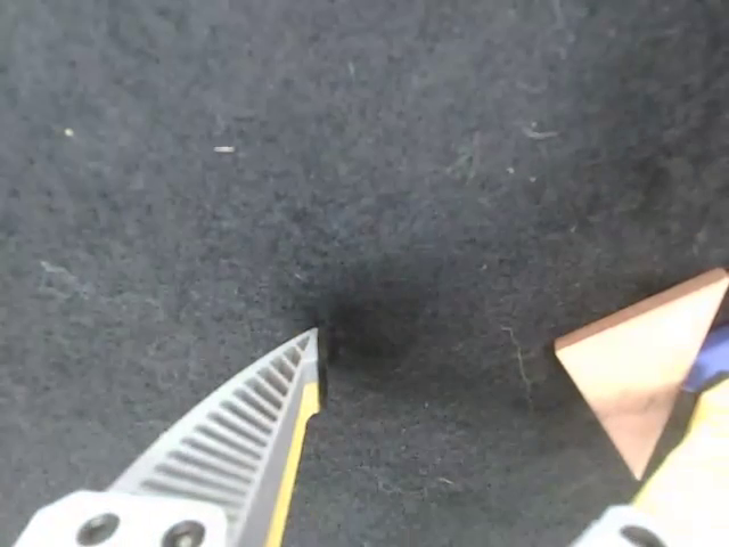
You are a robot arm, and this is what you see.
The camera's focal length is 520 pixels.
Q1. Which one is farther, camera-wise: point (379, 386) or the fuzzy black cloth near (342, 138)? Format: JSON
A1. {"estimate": "point (379, 386)"}

